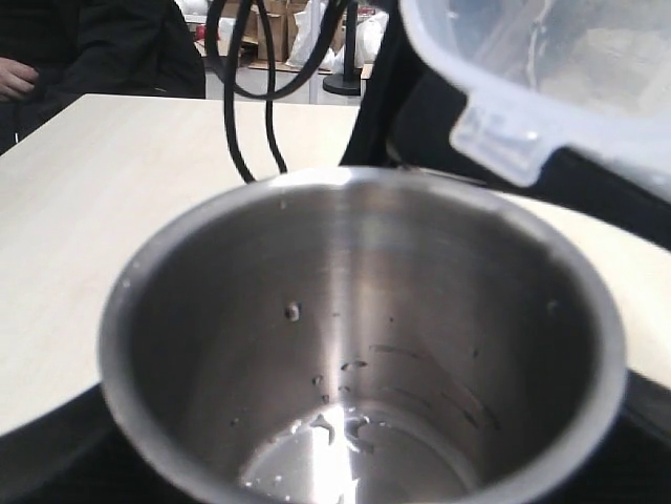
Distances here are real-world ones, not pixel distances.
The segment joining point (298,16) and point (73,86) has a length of 2744 millimeters.
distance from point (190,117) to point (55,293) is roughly 286 millimeters
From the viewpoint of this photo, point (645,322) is 302 millimeters away.
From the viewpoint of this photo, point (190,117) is 538 millimeters away.
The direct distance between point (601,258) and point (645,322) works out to 64 millimeters.
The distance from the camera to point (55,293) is 298 millimeters.
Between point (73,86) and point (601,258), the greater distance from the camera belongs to point (73,86).
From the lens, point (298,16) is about 3307 millimeters away.
